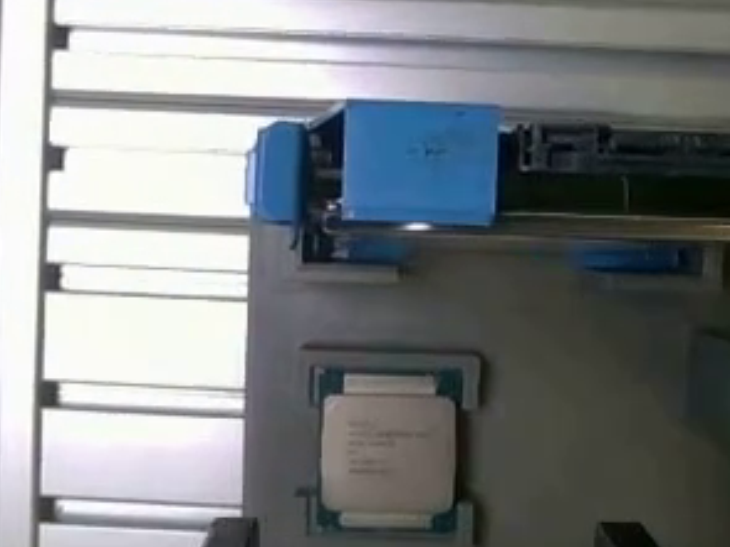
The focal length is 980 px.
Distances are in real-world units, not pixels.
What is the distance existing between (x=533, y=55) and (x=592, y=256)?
6.9 centimetres

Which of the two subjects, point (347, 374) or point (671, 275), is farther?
point (347, 374)

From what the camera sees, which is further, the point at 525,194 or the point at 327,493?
the point at 327,493

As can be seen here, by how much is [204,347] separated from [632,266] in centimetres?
14.1

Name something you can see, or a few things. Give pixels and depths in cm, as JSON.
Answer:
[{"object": "cpu", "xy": [384, 461], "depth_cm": 30.6}]

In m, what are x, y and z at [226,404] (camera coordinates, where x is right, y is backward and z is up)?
(-0.047, -0.327, -0.044)

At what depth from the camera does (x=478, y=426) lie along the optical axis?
1.048 feet

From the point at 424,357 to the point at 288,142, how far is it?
0.164 metres

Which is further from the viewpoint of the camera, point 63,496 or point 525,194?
point 63,496

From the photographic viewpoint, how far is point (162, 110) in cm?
32.2

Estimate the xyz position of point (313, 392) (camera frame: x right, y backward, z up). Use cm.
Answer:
(-1.7, -31.1, -3.8)

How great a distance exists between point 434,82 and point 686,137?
6.36 inches

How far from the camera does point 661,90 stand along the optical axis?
322mm

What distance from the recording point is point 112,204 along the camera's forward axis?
1.062 feet

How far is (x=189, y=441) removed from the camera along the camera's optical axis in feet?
1.072

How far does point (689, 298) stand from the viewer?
12.51 inches

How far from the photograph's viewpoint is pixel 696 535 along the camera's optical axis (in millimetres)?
321

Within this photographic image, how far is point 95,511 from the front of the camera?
13.02 inches
